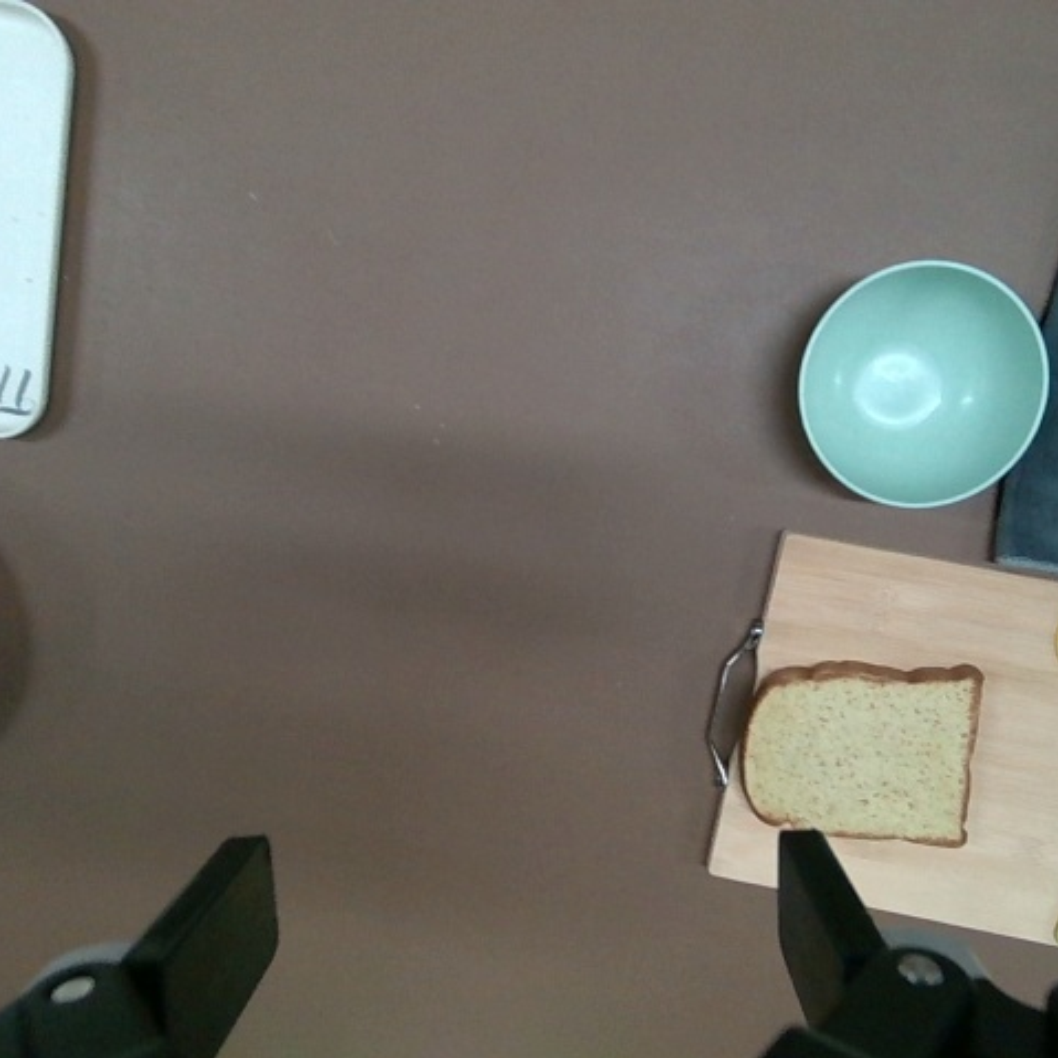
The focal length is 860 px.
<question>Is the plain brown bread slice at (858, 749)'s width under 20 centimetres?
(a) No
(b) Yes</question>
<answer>b</answer>
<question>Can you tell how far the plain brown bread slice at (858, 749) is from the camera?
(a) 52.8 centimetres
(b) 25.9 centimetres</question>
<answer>a</answer>
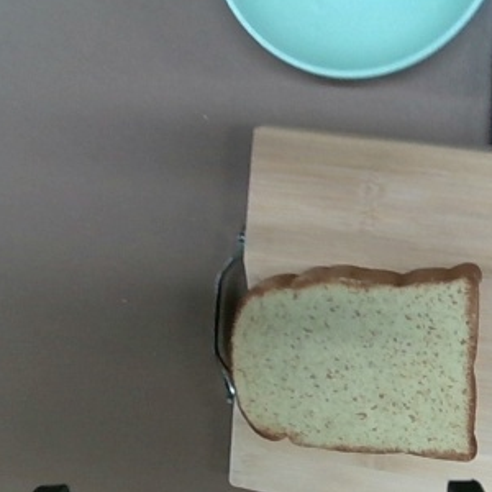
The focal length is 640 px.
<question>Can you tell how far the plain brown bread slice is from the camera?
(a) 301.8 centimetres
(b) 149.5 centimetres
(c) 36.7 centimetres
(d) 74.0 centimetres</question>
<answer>c</answer>
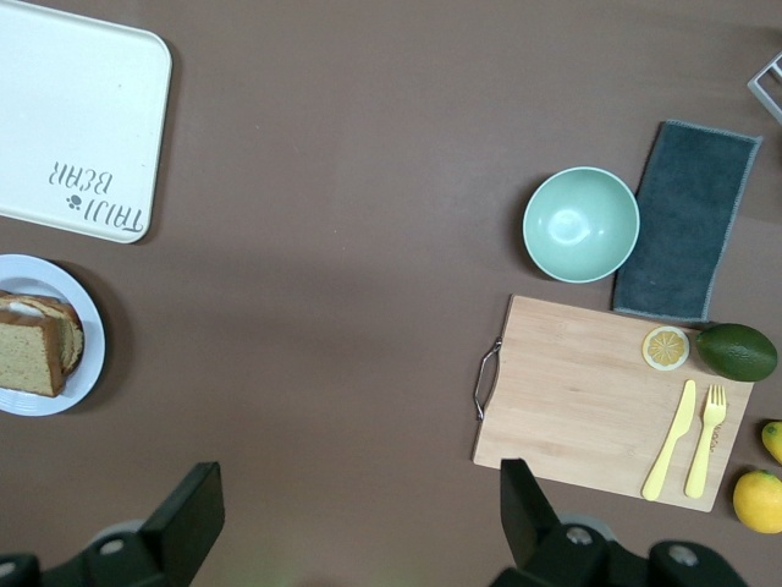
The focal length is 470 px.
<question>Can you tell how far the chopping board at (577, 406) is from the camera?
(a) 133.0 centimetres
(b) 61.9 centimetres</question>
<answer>b</answer>
